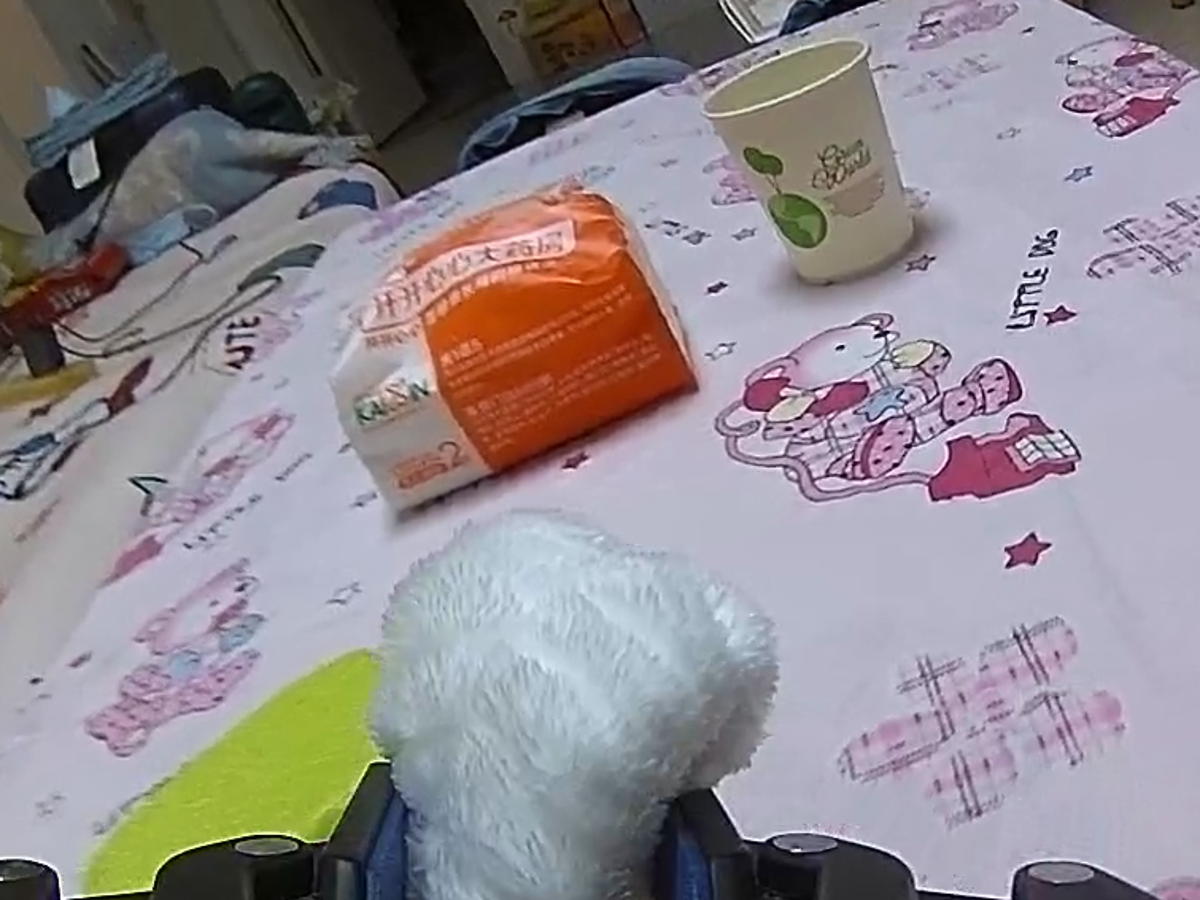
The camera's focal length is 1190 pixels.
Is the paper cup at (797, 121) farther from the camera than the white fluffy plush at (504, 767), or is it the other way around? paper cup
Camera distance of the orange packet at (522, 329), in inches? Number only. 13.7
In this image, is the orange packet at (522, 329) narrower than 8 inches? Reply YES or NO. YES
